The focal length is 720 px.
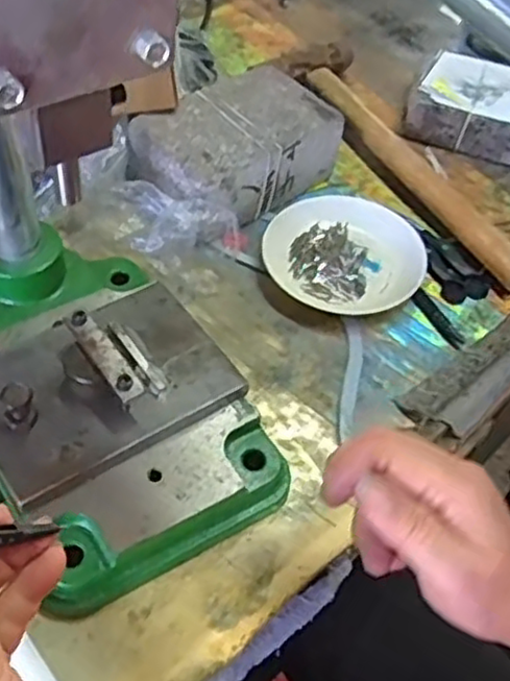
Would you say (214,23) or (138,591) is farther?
(214,23)

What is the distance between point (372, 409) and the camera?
1.610 ft

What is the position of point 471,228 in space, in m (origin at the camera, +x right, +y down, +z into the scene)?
(0.167, -0.085, 0.587)

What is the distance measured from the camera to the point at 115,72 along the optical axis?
25.9cm

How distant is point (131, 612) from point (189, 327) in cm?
17.2

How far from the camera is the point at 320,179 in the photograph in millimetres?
627

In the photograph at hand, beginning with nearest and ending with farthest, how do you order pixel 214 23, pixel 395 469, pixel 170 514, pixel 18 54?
pixel 18 54
pixel 395 469
pixel 170 514
pixel 214 23

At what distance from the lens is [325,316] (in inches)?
20.62

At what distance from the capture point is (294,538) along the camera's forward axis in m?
0.422

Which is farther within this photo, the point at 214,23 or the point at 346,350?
the point at 214,23

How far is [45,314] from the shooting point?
46.2 centimetres

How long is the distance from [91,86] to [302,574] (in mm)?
280

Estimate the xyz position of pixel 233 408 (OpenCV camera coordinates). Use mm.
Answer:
(-14, 41, 428)

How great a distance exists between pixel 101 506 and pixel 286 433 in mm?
137

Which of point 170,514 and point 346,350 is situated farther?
point 346,350

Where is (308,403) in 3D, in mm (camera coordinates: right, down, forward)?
(35, 43, 486)

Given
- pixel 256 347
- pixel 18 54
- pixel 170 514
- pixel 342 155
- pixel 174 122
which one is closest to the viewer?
pixel 18 54

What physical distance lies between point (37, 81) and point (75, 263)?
263 millimetres

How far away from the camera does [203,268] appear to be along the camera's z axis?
0.543m

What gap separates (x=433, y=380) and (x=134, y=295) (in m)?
0.209

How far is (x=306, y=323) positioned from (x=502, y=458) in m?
0.690

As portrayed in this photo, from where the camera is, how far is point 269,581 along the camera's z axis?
15.81 inches

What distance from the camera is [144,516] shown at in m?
0.385
